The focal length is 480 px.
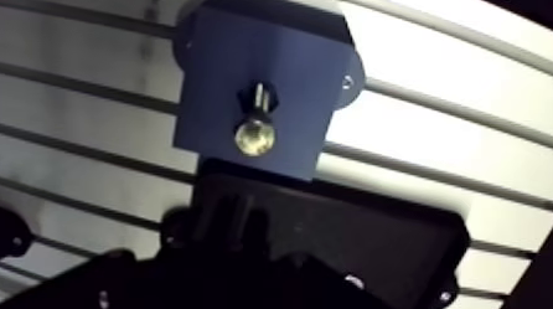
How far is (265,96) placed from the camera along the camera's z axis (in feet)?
0.73

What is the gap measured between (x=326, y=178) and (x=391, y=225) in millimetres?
62

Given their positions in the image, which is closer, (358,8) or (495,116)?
(358,8)

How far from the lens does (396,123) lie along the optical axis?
302 millimetres

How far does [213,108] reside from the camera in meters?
0.23

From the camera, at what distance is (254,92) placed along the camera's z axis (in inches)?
8.78

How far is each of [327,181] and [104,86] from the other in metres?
0.17

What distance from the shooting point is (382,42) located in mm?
279

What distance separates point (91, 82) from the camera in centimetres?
30.7

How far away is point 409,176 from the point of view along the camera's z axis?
32.2cm

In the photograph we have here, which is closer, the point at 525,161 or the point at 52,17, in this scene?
the point at 52,17

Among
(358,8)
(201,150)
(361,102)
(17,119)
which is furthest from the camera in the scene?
(17,119)

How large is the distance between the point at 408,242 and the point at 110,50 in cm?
25.2

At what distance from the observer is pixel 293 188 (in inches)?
12.69

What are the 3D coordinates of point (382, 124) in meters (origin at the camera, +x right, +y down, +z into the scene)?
(0.069, -0.019, 0.304)

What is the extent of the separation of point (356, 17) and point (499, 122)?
12.5 centimetres

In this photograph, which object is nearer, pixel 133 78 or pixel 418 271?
pixel 133 78

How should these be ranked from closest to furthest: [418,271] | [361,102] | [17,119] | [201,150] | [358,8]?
[201,150] < [358,8] < [361,102] < [17,119] < [418,271]

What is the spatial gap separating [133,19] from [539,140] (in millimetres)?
293

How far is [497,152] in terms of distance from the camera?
307 millimetres

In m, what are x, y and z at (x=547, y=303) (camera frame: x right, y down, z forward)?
(1.118, 0.620, 1.673)

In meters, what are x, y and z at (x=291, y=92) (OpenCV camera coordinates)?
(0.007, -0.029, 0.224)

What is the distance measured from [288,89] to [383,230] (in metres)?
0.16
